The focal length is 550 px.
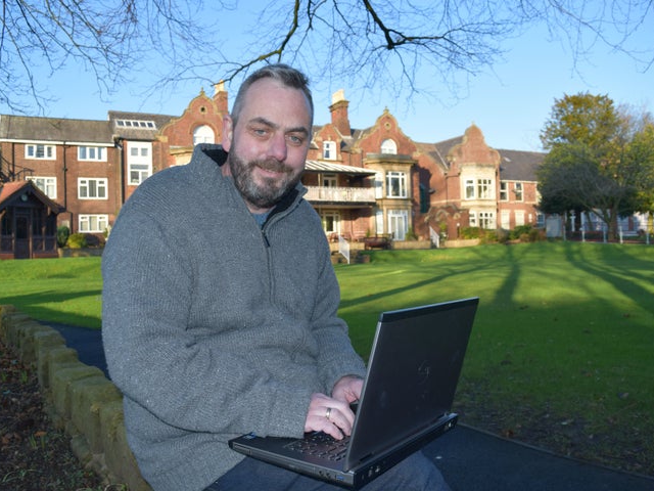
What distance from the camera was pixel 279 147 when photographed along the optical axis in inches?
93.4

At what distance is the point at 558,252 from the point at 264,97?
29.7 metres

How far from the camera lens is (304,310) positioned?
2.51m

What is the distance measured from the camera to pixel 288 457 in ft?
5.62

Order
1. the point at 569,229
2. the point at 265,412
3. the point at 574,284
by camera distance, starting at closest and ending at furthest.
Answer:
the point at 265,412, the point at 574,284, the point at 569,229

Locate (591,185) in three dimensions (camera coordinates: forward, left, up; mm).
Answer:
(40035, -19143, 4334)

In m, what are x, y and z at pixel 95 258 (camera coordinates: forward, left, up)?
(26.06, 10.93, -0.60)

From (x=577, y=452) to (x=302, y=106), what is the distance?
311cm

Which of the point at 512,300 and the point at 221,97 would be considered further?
the point at 221,97

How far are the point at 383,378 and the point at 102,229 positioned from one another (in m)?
41.6

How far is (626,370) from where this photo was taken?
213 inches

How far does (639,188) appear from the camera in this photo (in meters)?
39.6

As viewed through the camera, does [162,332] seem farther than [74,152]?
No

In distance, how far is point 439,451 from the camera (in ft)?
13.2

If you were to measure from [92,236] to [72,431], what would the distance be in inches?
1496

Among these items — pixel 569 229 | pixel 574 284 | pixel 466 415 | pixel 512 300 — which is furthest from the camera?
pixel 569 229

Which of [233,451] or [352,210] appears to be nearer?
[233,451]

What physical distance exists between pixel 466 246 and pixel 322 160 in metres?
12.4

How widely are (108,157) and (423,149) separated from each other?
27.0 metres

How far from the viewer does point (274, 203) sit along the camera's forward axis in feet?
8.14

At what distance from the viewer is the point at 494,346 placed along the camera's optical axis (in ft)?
22.1

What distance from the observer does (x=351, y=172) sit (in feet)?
129

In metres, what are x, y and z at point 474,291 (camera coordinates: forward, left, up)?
(11.80, -3.16, -0.97)
